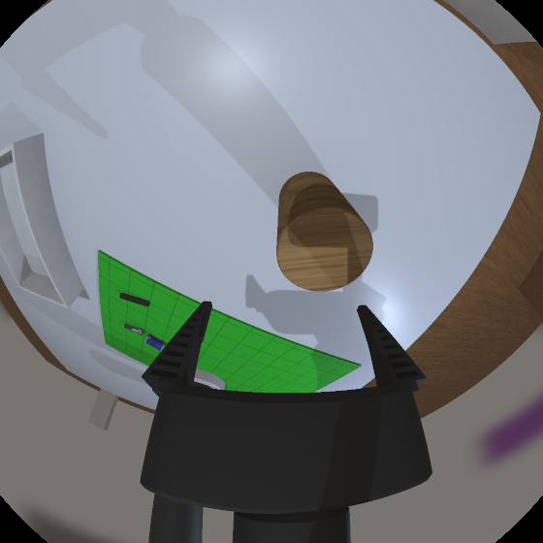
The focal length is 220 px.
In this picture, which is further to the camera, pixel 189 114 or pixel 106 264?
pixel 106 264

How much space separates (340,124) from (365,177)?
43mm

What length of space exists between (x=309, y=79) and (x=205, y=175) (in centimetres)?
10.2

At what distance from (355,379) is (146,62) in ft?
1.585

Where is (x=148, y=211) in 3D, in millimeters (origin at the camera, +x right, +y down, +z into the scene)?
(-106, -52, 165)

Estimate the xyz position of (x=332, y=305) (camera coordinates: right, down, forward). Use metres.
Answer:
(0.063, 0.036, 0.221)

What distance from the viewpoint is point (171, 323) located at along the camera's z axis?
250mm

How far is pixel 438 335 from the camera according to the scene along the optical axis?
1326 millimetres

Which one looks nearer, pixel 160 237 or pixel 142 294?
pixel 160 237

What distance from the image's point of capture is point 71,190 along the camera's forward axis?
0.147 metres

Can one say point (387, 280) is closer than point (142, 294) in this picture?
Yes

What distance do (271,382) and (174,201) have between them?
309 mm

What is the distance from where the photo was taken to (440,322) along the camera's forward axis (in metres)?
1.232

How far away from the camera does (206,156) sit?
13.8 centimetres

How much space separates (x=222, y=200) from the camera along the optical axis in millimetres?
159

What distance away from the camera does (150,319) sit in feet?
0.819

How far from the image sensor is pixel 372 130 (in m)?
0.119
